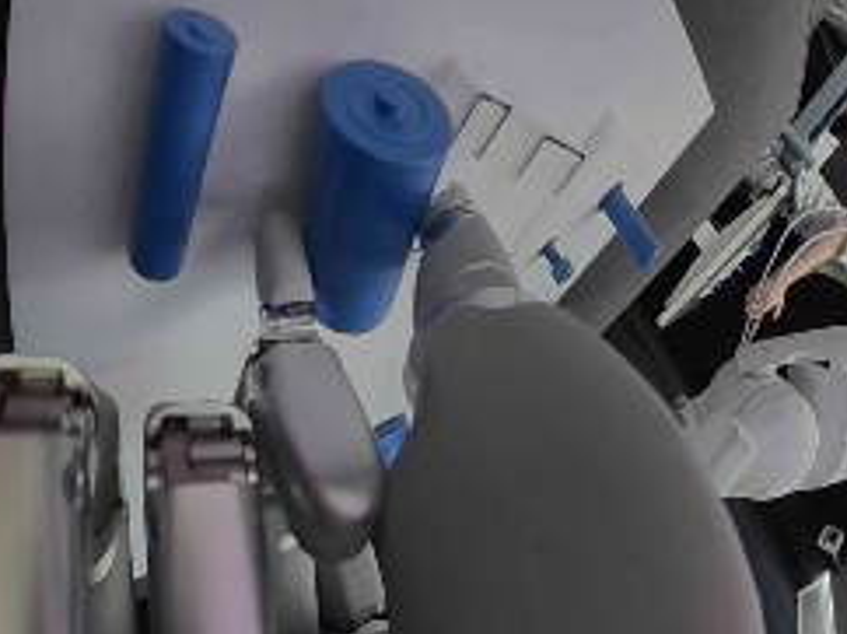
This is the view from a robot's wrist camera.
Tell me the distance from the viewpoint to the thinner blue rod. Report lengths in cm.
approximately 8.2cm
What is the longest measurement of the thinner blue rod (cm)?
approximately 4.8cm
